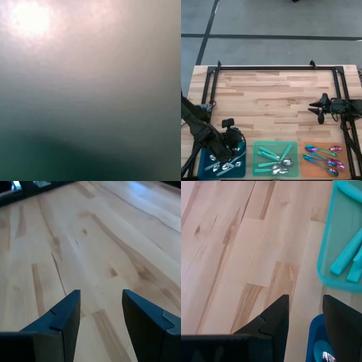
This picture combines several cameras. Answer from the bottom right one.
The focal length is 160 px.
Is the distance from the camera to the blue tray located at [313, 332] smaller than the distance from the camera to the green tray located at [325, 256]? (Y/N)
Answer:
Y.
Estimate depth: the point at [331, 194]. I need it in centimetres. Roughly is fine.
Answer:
Roughly 31 centimetres from the viewpoint.
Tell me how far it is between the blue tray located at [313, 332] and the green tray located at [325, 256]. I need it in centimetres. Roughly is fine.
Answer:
Looks like 13 centimetres.
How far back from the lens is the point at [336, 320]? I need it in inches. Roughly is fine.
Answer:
Around 3 inches.
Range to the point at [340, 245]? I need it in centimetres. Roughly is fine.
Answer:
It's roughly 27 centimetres from the lens.
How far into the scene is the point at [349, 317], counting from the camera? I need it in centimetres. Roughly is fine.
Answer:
About 7 centimetres from the camera.
